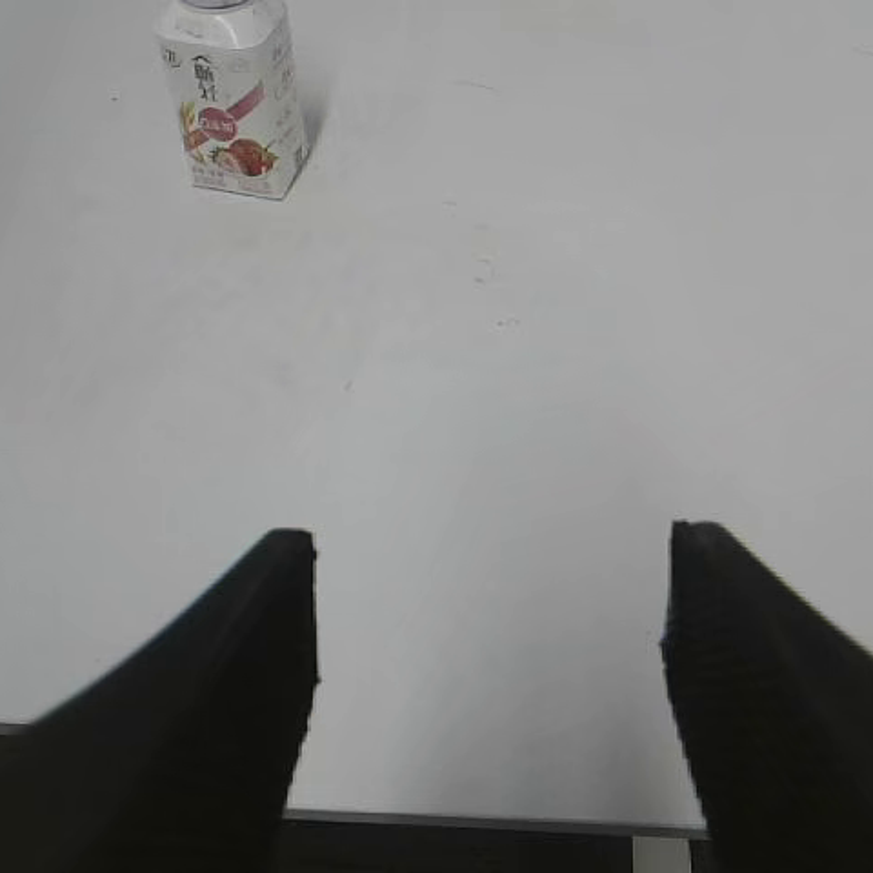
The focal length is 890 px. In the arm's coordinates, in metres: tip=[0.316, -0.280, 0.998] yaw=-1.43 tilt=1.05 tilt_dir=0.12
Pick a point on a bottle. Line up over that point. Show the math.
Bottle: pixel (233, 110)
Where the gripper would land: below the picture
Gap right in the picture ≈ -0.119 m
Gap up in the picture ≈ 0.337 m
Picture right, in the arm's axes = (cos(yaw), sin(yaw)) = (cos(-1.43), sin(-1.43)) = (0.140, -0.990)
Picture up, in the arm's axes = (-sin(yaw), cos(yaw)) = (0.990, 0.140)
Move = gap right × picture right + gap up × picture up = -0.119 × (0.140, -0.990) + 0.337 × (0.990, 0.140) = (0.317, 0.165) m
Target = tip + move = (0.316, -0.280) + (0.317, 0.165) = (0.633, -0.115) m
Distance to move = √(0.317² + 0.165²) = 0.357 m
Lined up before the move (within 0.02 m)? 0.357 ≥ 0.02, so no
